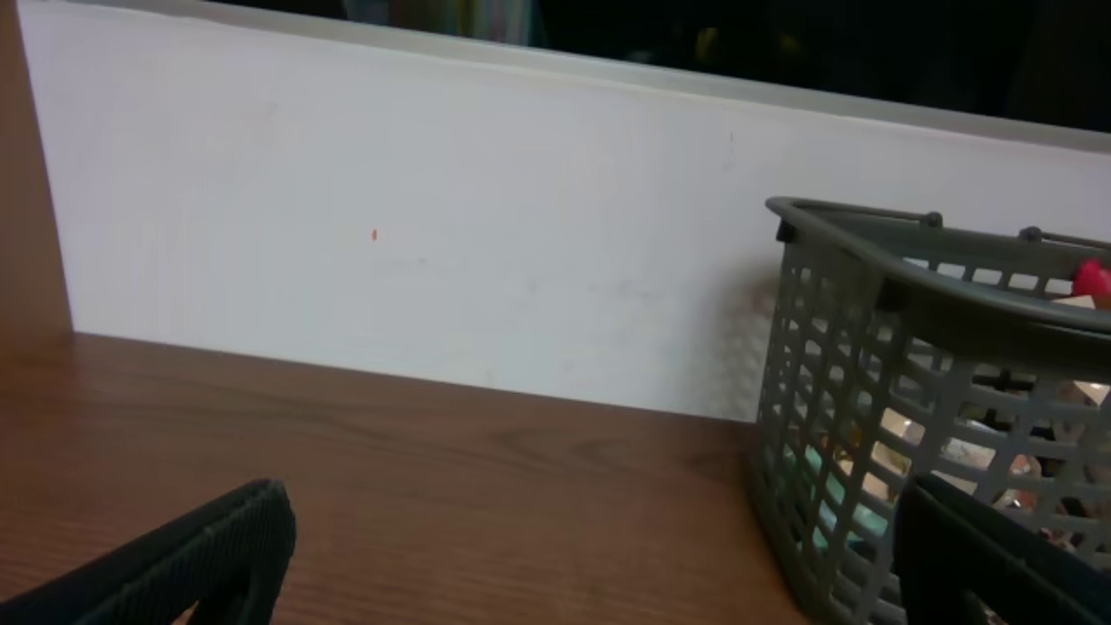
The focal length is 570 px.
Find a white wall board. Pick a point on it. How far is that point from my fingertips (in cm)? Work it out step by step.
Where the fingertips would meet: at (553, 512), depth ≈ 9.5 cm
White wall board: at (561, 276), depth ≈ 63.2 cm
Forward = object depth - fingertip depth = 63.2 - 9.5 = 53.7 cm
Right of the fingertips ≈ 0.4 cm
Down from the fingertips ≈ -7.3 cm
Total distance = √(forward² + right² + down²) = √(53.7² + 0.4² + (-7.3)²) = 54.2 cm
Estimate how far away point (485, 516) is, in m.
0.472
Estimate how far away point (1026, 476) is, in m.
0.298
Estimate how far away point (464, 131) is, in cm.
58.2
